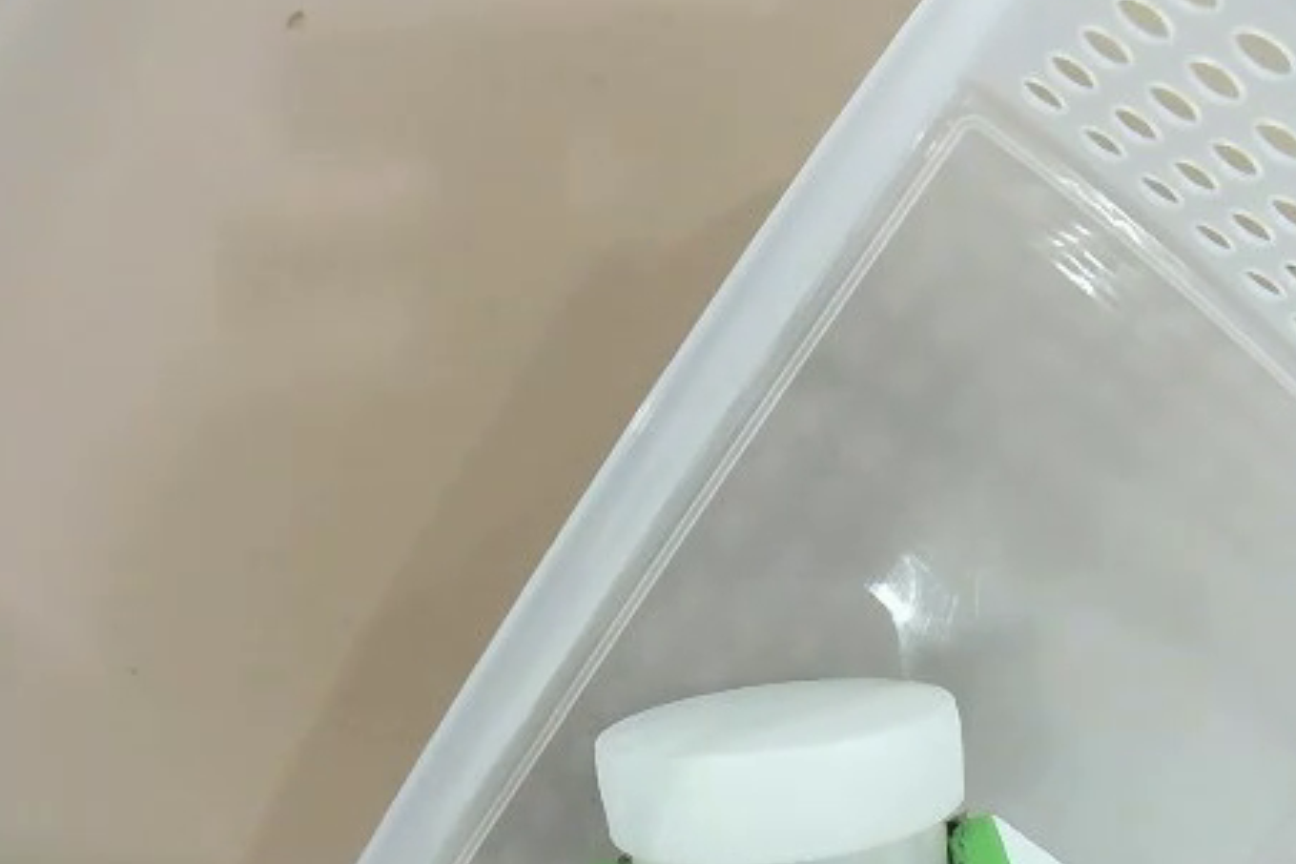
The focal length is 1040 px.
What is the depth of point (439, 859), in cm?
18.4
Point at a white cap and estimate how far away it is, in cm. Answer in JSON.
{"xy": [791, 771], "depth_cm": 11.6}
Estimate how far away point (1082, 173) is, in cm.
15.9
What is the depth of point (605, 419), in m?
0.167
